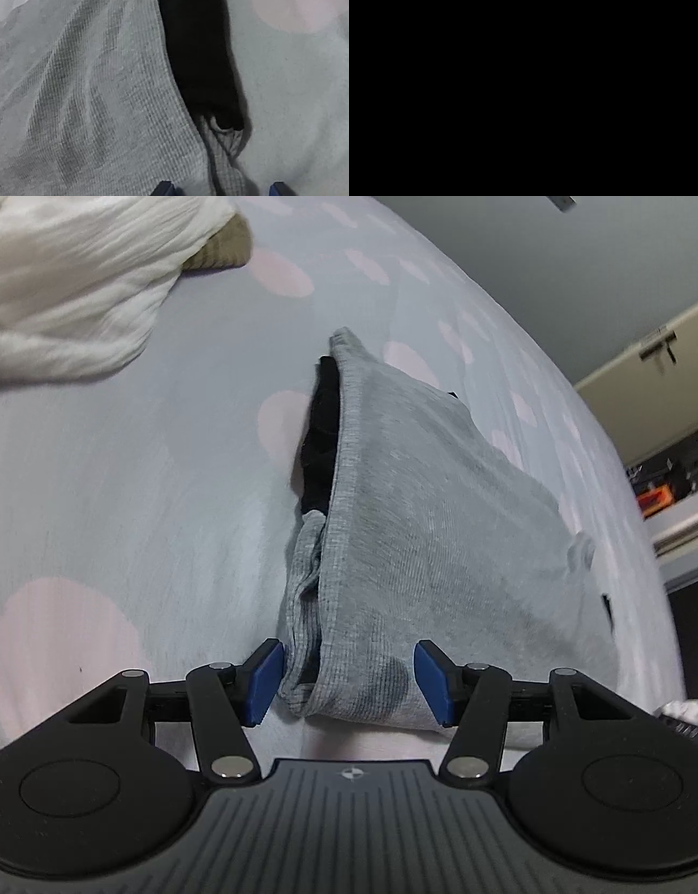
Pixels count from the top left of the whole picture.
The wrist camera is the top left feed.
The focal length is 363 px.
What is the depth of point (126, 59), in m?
0.193
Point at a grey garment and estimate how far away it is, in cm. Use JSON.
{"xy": [56, 90], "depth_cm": 21.0}
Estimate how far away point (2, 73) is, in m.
0.264
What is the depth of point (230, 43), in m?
0.191
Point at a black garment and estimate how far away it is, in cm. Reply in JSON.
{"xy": [203, 23], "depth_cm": 19.1}
